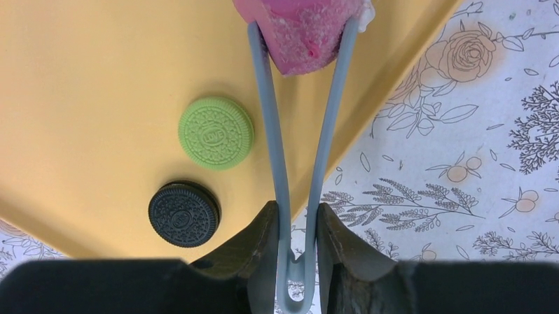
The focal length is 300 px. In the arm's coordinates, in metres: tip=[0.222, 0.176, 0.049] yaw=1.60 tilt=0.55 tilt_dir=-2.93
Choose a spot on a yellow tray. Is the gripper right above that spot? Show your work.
Yellow tray: pixel (110, 63)
Going straight down, the gripper lands at: (307, 177)
Offset right in the image ≈ -0.117 m
Offset up in the image ≈ 0.069 m
Image right, in the arm's axes = (cos(yaw), sin(yaw)) = (cos(1.60), sin(1.60)) = (-0.029, 1.000)
Image up, in the arm's axes = (-sin(yaw), cos(yaw)) = (-1.000, -0.029)
Move = offset right × image right + offset up × image up = -0.117 × (-0.029, 1.000) + 0.069 × (-1.000, -0.029) = (-0.066, -0.119) m
Goal = tip + move = (0.222, 0.176) + (-0.066, -0.119) = (0.156, 0.057) m
Length of the move = √((-0.066)² + (-0.119)²) = 0.136 m
Lined up (within 0.02 m)? 0.136 ≥ 0.02, so no
